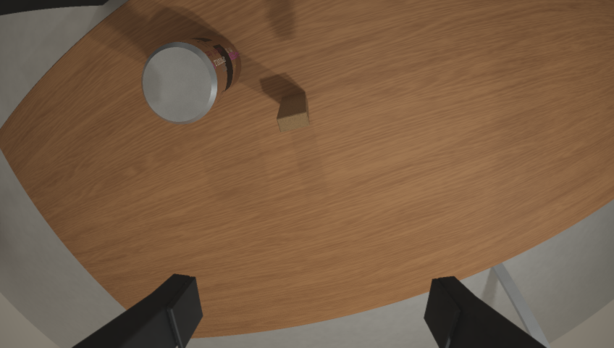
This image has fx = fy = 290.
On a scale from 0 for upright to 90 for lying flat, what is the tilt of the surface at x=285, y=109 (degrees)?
about 0°
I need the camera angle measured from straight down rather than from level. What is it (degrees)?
about 30°
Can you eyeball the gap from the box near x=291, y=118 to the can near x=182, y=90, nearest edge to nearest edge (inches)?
about 2.2 inches
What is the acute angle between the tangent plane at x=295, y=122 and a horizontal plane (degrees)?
about 0°
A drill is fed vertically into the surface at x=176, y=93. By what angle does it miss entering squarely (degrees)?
about 0°
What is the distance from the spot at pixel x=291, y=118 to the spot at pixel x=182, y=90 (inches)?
about 4.0 inches
